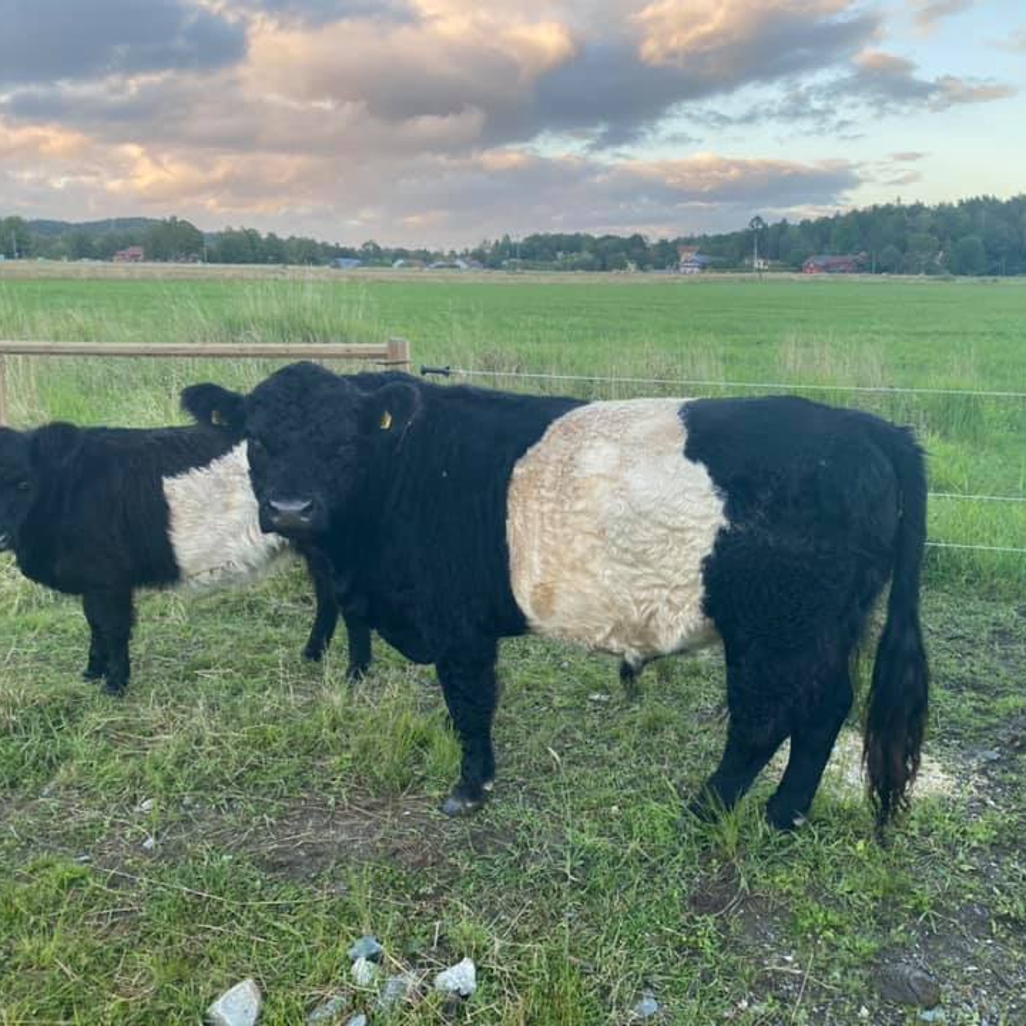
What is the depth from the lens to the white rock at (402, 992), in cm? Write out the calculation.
Edges: (378, 997), (421, 980)
True size across the line of sight ~ 13.7 cm
Size in the image = sqrt((421 - 378)**2 + (997 - 980)**2) = 46 px
Focal length ~ 900 px
Depth = focal length * true size / size in the image = 900 * 13.7 / 46 = 268.0 cm
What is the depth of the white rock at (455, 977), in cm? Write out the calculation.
Edges: (433, 979), (477, 979)
True size across the line of sight ~ 13.0 cm
Size in the image = 477 - 433 = 44 px
Depth = focal length * true size / size in the image = 900 * 13.0 / 44 = 265.9 cm
